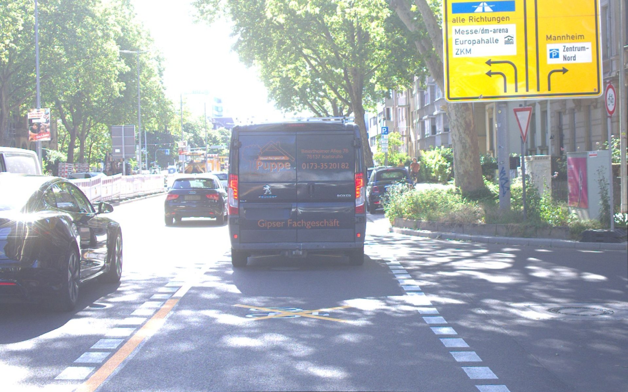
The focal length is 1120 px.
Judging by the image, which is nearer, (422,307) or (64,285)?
(64,285)

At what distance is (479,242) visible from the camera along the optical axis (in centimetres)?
2262

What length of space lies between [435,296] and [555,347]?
3.43 metres

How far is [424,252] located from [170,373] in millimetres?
11735

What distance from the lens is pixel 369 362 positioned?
8.97 m

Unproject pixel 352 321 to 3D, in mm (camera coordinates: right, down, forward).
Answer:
(408, 1291, 11238)

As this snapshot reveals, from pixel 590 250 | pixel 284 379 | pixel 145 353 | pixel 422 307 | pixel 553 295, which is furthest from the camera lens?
pixel 590 250

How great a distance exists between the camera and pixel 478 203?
88.8 ft

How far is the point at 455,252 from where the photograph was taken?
19.4 meters

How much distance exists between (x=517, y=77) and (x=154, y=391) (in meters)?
17.7

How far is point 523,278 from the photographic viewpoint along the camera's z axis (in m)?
14.9

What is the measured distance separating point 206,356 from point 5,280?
8.01 ft

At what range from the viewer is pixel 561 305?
40.7 feet

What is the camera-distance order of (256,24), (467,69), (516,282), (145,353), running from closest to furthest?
(145,353), (516,282), (467,69), (256,24)

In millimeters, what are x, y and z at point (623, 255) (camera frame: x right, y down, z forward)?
(5277, 1072, 18967)

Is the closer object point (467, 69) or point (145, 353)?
point (145, 353)

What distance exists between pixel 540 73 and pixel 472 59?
4.82ft

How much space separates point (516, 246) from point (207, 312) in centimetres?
1076

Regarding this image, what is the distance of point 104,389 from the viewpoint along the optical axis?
7.81 metres

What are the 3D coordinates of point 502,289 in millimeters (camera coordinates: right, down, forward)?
(2351, 1193, 13789)

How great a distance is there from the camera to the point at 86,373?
833 cm

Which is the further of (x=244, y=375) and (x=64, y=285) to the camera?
(x=64, y=285)

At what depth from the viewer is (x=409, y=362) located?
8.95 m
